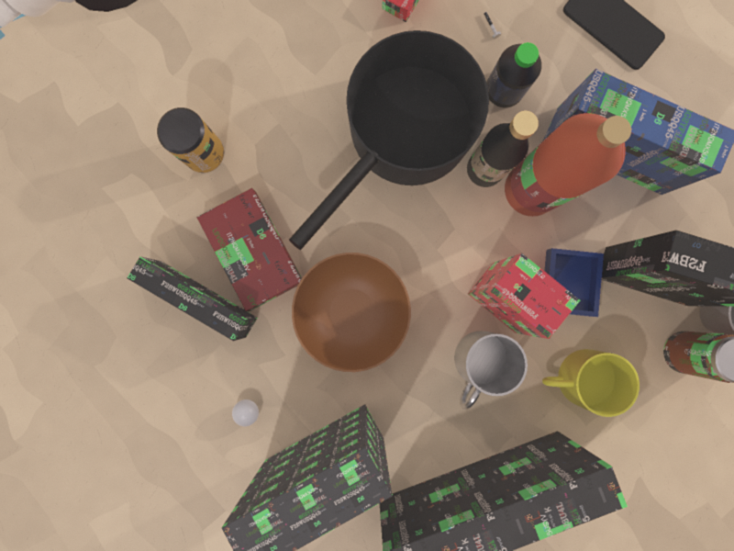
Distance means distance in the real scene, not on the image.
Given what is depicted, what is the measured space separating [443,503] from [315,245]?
16.59 inches

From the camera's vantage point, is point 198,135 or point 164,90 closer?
point 198,135

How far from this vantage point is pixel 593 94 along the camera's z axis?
774 millimetres

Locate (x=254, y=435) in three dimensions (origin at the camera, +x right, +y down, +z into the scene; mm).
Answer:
(-174, 248, 902)

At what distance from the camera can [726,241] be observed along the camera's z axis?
3.021 feet

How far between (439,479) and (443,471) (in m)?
0.023

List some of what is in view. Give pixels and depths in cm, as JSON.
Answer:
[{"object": "tray", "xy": [577, 276], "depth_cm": 91.4}, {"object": "box", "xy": [524, 297], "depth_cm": 74.3}, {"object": "pot", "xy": [407, 115], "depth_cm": 92.5}]

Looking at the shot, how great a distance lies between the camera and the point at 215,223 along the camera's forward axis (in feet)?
2.892

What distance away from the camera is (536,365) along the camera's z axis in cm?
90.9

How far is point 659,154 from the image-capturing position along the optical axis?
0.797 m

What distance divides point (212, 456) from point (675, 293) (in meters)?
0.732

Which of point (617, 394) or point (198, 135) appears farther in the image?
point (617, 394)

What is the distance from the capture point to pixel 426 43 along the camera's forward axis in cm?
84.9

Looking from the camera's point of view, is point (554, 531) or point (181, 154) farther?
point (181, 154)

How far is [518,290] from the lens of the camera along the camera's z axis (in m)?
0.744

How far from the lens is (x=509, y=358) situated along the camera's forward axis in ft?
2.922

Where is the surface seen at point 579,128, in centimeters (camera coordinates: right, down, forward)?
(24.2, -16.7, 66.1)

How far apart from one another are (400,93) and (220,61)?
0.961 feet
